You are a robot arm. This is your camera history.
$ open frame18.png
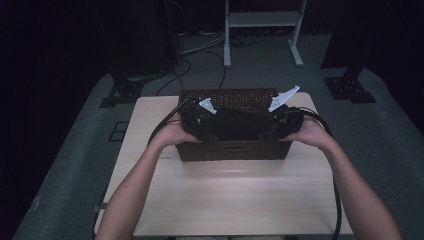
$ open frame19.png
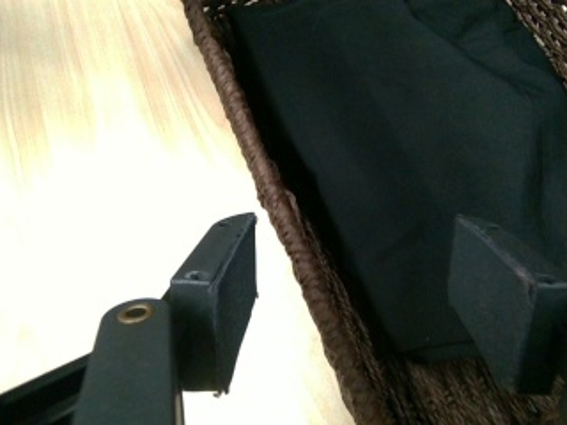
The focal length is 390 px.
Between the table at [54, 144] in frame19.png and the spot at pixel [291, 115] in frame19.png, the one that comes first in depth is the spot at pixel [291, 115] in frame19.png.
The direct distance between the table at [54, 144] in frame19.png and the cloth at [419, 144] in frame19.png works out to 10.8 inches.
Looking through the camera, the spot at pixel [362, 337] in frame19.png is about 9.2 inches away.
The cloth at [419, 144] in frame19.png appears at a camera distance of 9.1 inches.
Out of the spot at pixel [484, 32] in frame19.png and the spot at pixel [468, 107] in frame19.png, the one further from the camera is the spot at pixel [484, 32] in frame19.png.
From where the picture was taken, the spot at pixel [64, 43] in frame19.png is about 13.9 inches away.
